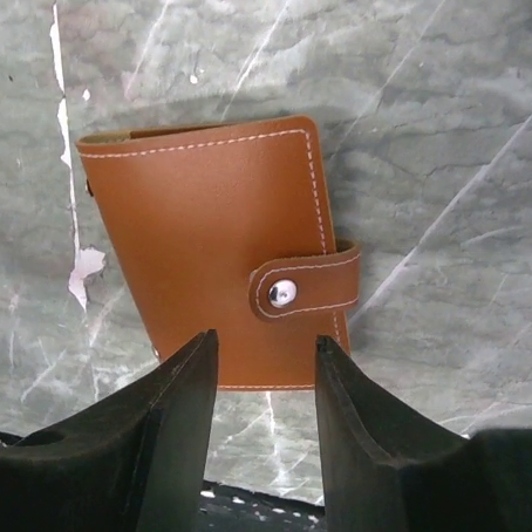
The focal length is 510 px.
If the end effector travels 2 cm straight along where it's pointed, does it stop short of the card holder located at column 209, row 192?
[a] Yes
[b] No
[a]
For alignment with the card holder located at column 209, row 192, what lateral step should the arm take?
1.7 cm to the left
